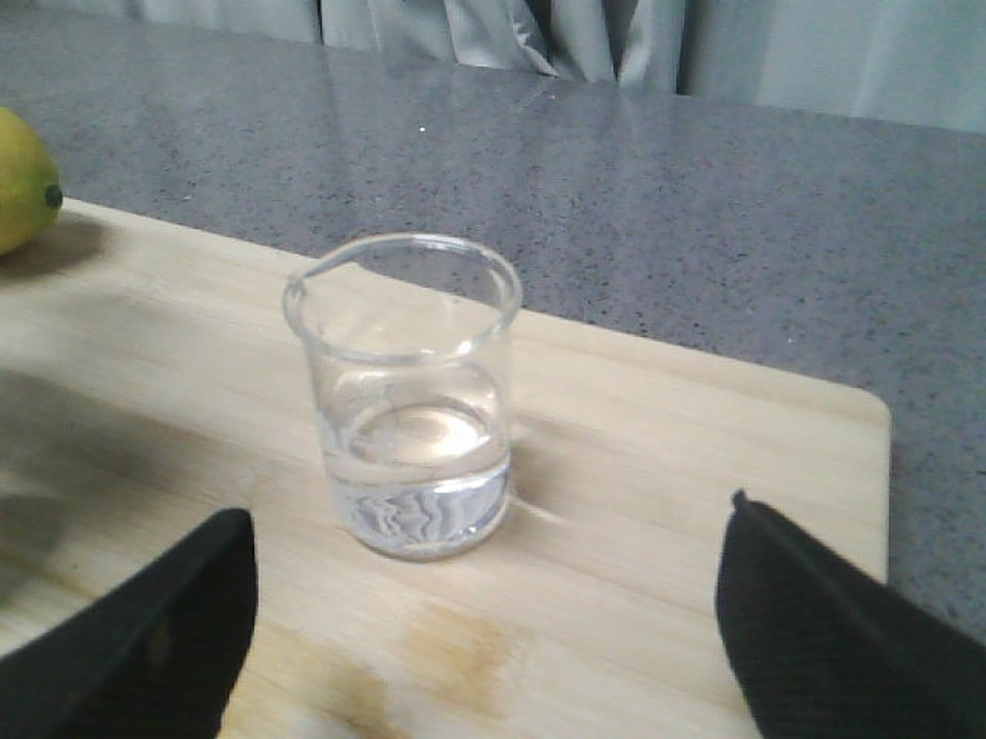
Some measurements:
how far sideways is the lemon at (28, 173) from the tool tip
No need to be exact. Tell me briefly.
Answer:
Estimate: 0.16 m left.
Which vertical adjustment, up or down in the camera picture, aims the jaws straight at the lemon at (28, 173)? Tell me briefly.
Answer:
Head up to aim at the lemon at (28, 173).
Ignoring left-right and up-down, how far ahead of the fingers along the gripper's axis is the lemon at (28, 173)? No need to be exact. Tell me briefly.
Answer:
Looks like 0.17 m.
